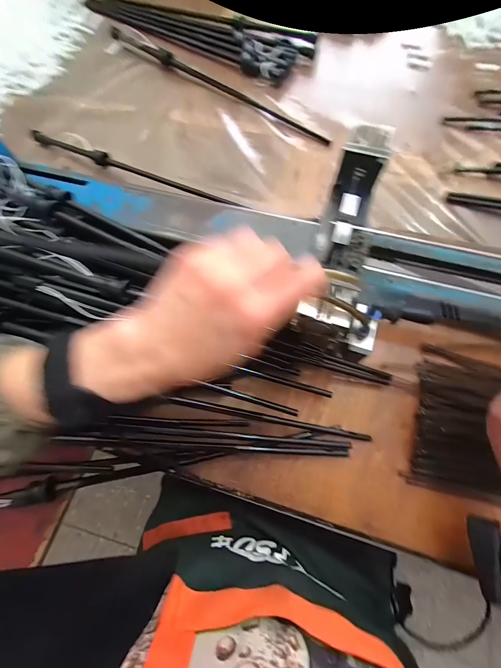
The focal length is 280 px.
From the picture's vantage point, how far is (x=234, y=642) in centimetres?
18.1

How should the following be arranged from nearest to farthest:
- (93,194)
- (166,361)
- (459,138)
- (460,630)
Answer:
(166,361), (93,194), (459,138), (460,630)

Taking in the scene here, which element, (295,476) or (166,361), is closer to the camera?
(166,361)

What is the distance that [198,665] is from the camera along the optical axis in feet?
0.544

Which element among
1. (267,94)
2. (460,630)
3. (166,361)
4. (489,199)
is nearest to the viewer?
(166,361)

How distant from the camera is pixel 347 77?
0.609m

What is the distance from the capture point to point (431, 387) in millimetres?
375

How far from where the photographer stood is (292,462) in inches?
14.88

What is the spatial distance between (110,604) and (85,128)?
0.750 meters

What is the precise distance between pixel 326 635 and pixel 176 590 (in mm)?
113

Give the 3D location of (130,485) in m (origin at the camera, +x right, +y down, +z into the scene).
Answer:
(-0.427, 0.540, 1.000)

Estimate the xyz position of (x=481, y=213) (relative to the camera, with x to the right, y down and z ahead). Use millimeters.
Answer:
(385, -200, 466)

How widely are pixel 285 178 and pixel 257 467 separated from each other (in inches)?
19.16

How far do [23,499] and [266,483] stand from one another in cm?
29.2

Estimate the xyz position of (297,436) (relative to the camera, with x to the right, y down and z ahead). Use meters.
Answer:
(0.065, 0.140, 0.384)

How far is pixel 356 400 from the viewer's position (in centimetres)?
40.0

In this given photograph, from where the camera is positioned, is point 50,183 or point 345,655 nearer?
point 345,655

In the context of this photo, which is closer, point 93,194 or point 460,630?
point 93,194

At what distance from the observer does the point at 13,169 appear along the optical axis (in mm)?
366

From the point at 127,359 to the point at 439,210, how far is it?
54.5 centimetres

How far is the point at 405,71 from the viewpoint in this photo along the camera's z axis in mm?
590

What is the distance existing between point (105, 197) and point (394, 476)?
1.875ft

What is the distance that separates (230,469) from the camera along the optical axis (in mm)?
381
